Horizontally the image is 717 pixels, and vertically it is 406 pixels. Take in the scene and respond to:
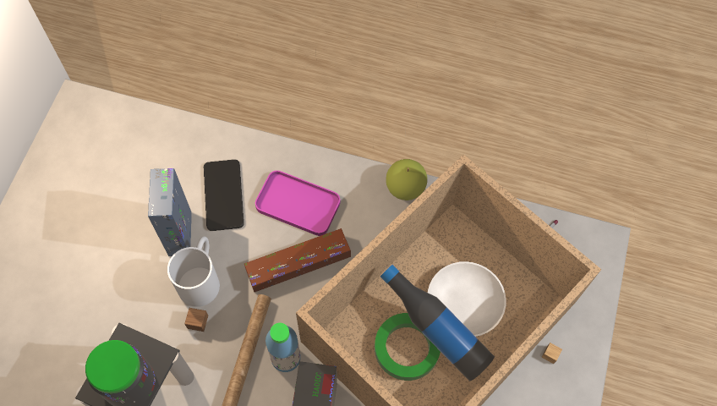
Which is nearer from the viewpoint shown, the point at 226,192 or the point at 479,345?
the point at 479,345

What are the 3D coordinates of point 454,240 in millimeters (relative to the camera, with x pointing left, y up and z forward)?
(-178, -70, 1580)

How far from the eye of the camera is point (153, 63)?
2605 mm

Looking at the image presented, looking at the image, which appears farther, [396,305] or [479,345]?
[396,305]

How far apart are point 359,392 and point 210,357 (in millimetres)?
277

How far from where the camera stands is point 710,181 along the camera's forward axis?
8.077ft

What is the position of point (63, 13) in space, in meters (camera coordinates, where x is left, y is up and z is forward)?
(0.928, 0.598, 2.678)

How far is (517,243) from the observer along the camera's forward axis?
151.6 cm

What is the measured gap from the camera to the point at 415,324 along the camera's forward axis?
1437mm

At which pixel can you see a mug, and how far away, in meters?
(193, 273), 1.544 meters

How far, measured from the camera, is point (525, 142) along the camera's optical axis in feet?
8.225

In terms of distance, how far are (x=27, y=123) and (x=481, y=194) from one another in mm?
866

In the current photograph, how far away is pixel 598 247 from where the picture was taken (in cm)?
158.2

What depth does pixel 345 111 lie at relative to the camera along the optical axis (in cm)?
254.3

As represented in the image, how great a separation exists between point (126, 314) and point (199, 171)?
305 millimetres

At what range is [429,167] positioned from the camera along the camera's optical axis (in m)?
2.468

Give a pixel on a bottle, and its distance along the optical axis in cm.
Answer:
(283, 348), 136.2 cm

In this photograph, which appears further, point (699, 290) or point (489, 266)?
point (699, 290)

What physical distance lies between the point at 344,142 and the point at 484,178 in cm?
109.0
